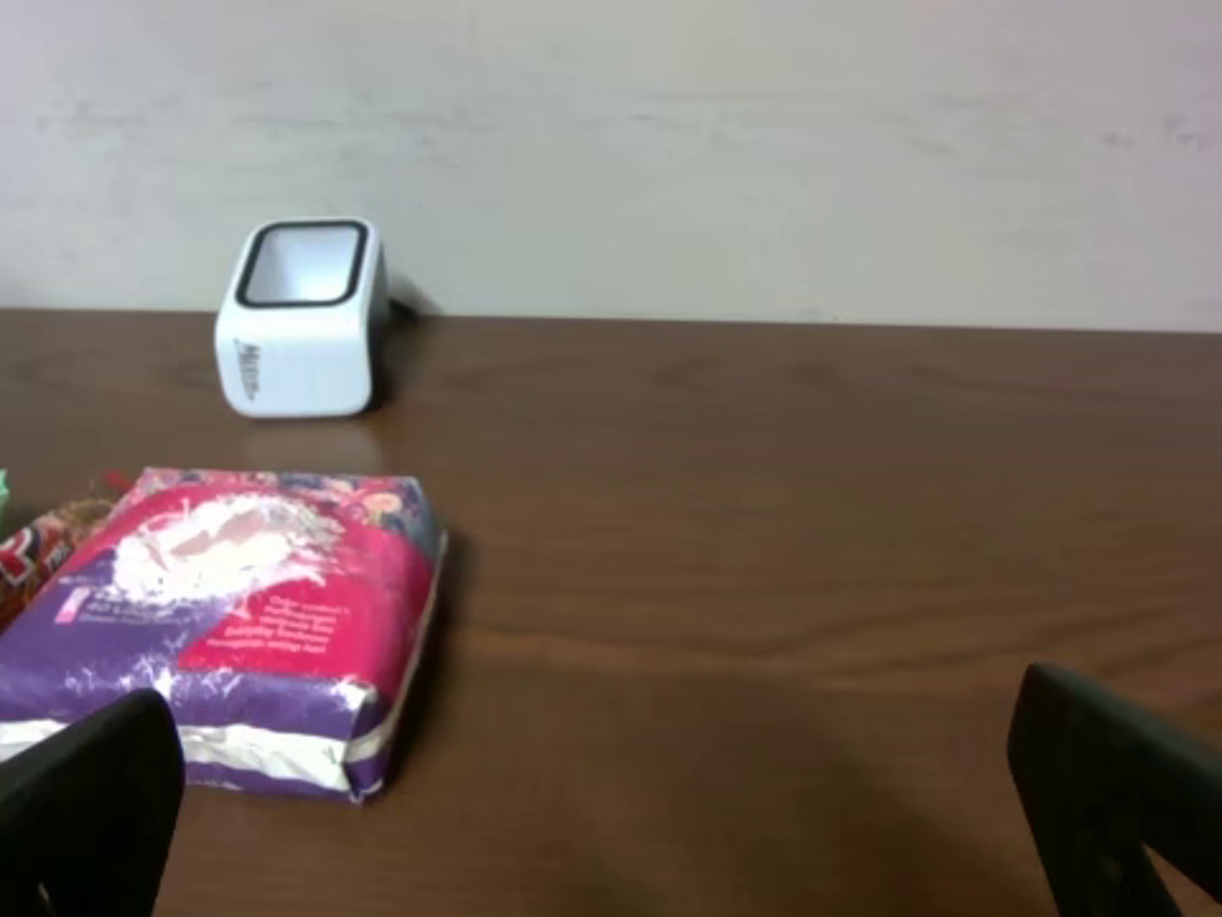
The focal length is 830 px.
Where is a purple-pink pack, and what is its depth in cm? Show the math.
Position in the image: (217, 625)
Edges: (28, 605), (424, 643)
Apparent size = √((424 - 28)² + (643 - 605)²) = 398 px
True size ≈ 13.2 cm
Distance from the camera = focal length × true size / apparent size = 830 × 13.2 / 398 = 27.5 cm
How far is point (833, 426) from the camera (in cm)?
47.3
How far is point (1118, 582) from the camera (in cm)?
35.6
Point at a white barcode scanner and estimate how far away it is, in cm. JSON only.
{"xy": [301, 314], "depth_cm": 46.9}
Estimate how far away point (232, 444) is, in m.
0.470
